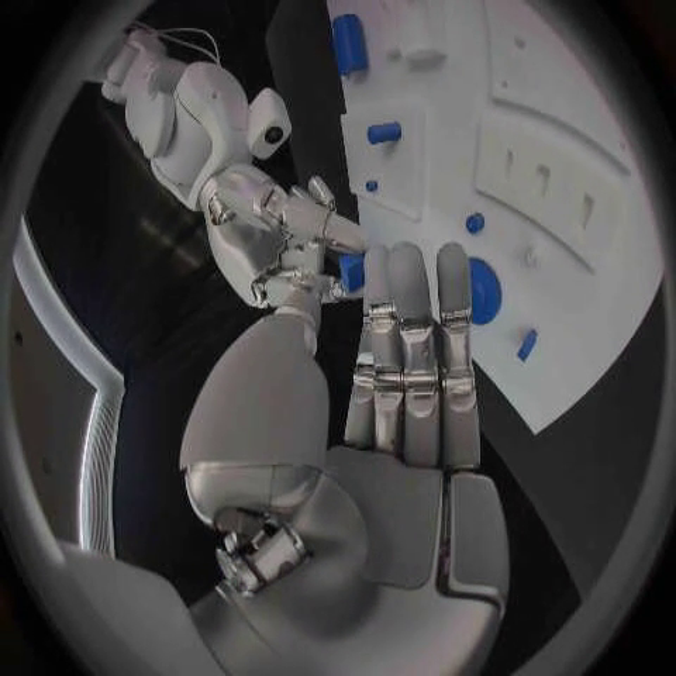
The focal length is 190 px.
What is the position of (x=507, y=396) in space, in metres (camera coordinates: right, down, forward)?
(0.193, 0.057, 0.168)

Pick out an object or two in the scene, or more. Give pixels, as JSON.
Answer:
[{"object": "small blue peg", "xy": [527, 344]}]

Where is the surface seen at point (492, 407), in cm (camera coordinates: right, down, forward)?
(19.5, 7.5, 19.5)

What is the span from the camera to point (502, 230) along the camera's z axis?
4.71 inches

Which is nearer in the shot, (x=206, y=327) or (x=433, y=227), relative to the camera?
(x=433, y=227)

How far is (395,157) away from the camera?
0.581 feet

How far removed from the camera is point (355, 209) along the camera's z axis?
334mm

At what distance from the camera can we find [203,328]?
1.17 metres

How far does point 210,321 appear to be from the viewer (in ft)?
3.88

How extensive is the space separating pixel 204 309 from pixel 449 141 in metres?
1.61

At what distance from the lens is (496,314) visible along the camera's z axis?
6.00 inches

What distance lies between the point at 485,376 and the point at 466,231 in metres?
0.14

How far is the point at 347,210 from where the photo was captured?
0.36 metres

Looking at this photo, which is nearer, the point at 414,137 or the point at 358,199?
the point at 414,137

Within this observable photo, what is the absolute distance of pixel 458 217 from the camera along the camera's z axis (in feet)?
0.51

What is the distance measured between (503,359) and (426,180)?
0.580ft

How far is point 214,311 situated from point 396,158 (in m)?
1.43

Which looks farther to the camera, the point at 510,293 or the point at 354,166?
the point at 354,166
